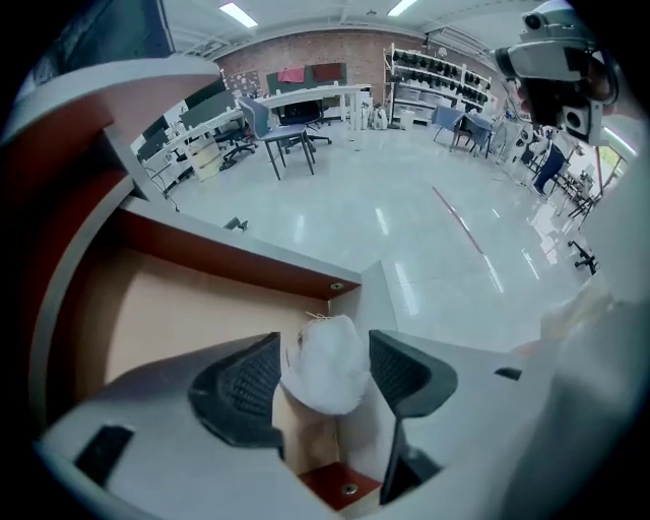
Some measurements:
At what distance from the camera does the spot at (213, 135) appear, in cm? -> 172.0
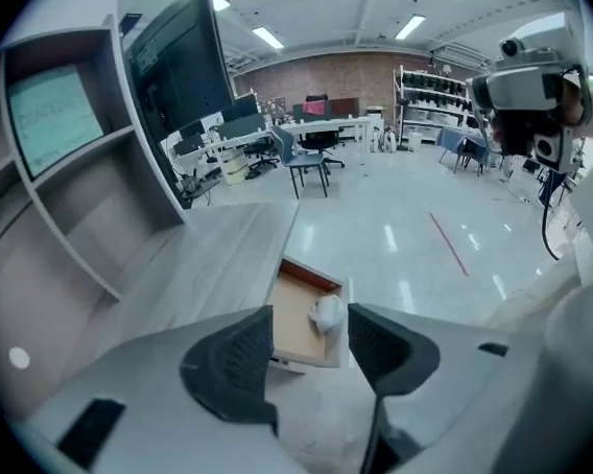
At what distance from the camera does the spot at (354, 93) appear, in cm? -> 312.1
